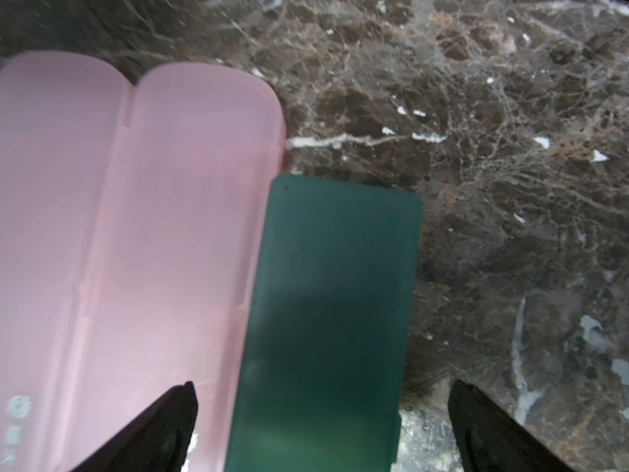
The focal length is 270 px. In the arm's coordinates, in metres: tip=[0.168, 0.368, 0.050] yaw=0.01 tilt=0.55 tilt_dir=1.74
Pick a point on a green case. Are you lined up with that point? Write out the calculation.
Green case: at (316, 419)
Spot straight below the gripper: (323, 379)
Gap right in the picture ~ -0.003 m
Gap up in the picture ~ -0.015 m
Picture right, in the arm's axes = (cos(yaw), sin(yaw)) = (cos(0.01), sin(0.01)) = (1.000, 0.010)
Picture up, in the arm's axes = (-sin(yaw), cos(yaw)) = (-0.010, 1.000)
Move = gap right * picture right + gap up * picture up = -0.003 * (1.000, 0.010) + (-0.015) * (-0.010, 1.000) = (-0.003, -0.015) m
New position = tip + move = (0.168, 0.368) + (-0.003, -0.015) = (0.165, 0.353) m
Length of the move = sqrt((-0.003)**2 + (-0.015)**2) = 0.015 m
Lined up (within 0.02 m)? 0.015 < 0.02, so yes
